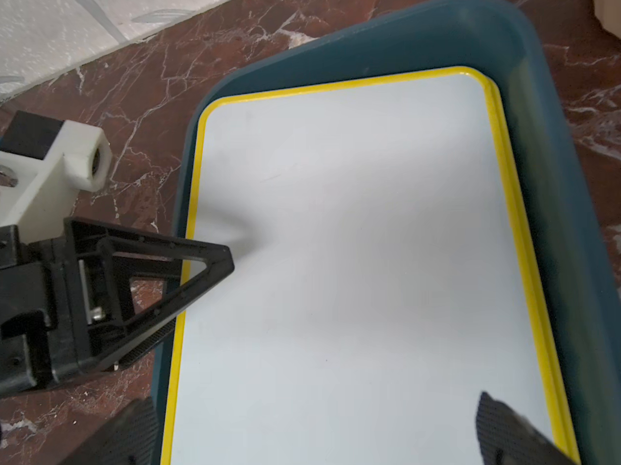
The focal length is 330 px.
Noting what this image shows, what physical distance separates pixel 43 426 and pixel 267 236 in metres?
0.324

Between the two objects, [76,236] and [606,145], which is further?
[606,145]

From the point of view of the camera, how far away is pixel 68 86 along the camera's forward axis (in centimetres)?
52.4

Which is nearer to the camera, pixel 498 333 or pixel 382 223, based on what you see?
pixel 498 333

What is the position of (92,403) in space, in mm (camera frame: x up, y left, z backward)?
(-156, 213, -329)

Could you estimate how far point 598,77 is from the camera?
0.759 feet

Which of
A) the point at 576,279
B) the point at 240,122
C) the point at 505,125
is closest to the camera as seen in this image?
the point at 576,279

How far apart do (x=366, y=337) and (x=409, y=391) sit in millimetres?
36

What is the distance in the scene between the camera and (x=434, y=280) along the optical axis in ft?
0.670

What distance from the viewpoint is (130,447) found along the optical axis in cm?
8.3

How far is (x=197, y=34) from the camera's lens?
0.429 metres

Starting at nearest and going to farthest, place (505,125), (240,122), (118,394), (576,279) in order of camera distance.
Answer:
(576,279), (505,125), (240,122), (118,394)

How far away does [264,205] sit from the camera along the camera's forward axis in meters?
0.242

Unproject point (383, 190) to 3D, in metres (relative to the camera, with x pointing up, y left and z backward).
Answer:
(0.028, -0.050, -0.229)

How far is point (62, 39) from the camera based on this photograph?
53.3cm

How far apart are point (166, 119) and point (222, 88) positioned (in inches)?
6.66

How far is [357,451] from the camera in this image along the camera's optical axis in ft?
0.619

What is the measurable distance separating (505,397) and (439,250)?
0.268 ft

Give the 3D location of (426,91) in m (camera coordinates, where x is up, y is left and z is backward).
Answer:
(0.097, -0.085, -0.239)

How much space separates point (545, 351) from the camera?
176 millimetres

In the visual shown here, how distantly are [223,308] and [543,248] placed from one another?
0.660 ft

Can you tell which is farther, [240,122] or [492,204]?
[240,122]

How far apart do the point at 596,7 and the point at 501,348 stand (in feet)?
0.787
